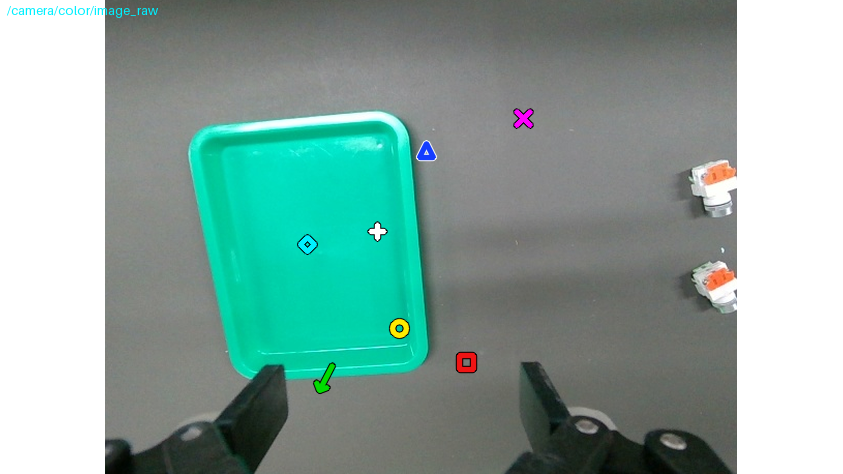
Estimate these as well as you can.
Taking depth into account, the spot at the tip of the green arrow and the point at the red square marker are 8.4 inches apart.
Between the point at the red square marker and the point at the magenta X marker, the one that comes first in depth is the point at the magenta X marker.
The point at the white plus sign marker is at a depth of 20.4 inches.
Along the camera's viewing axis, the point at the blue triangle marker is 19.5 inches out.
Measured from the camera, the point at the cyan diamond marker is 20.7 inches away.
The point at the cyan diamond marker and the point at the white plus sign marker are 3.7 inches apart.
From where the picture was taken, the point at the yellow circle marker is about 21.5 inches away.
